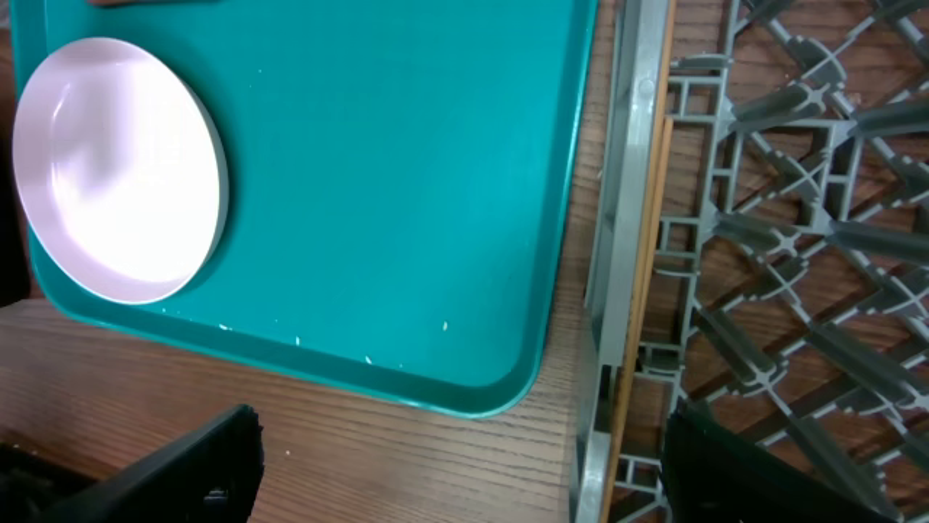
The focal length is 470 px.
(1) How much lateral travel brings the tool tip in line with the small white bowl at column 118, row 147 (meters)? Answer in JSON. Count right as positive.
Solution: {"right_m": -0.26}
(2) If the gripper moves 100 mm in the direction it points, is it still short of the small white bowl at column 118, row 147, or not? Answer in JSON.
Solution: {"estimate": true}
